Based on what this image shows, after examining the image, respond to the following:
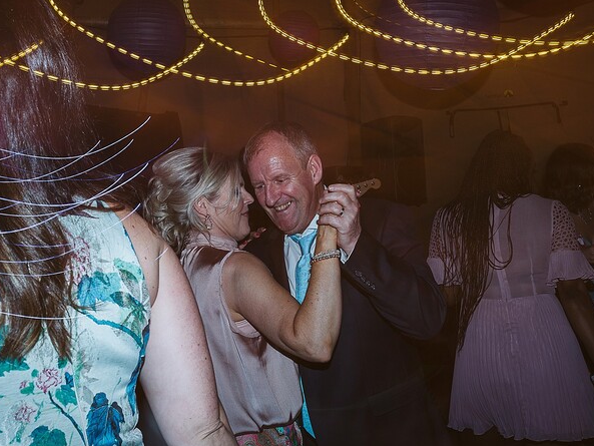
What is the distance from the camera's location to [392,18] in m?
2.76

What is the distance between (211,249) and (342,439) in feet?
2.75

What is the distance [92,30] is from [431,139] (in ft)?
12.7

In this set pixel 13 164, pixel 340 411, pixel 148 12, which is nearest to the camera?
pixel 13 164

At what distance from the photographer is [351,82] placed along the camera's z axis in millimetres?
6378

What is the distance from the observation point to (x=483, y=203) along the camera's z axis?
2.66 meters

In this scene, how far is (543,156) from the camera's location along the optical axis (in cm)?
549

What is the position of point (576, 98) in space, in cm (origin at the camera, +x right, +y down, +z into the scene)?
(285, -127, 556)

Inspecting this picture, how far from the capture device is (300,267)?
2087 millimetres

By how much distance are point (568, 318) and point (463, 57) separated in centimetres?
139

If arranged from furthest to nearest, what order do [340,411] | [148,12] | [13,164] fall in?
1. [148,12]
2. [340,411]
3. [13,164]

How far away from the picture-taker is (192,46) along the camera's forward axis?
19.9 feet

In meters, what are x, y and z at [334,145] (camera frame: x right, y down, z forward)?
(0.43, -0.91, 6.26)

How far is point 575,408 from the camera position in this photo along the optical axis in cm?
255

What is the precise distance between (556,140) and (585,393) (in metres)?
3.53

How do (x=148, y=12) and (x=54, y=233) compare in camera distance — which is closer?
(x=54, y=233)

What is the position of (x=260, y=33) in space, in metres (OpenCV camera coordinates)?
(-0.41, -2.15, 5.95)

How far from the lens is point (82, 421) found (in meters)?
0.91

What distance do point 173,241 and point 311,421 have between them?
0.85 meters

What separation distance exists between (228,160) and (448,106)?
455cm

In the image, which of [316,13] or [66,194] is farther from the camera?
[316,13]

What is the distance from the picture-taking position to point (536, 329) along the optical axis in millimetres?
2583

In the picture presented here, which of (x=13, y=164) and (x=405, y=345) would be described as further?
(x=405, y=345)
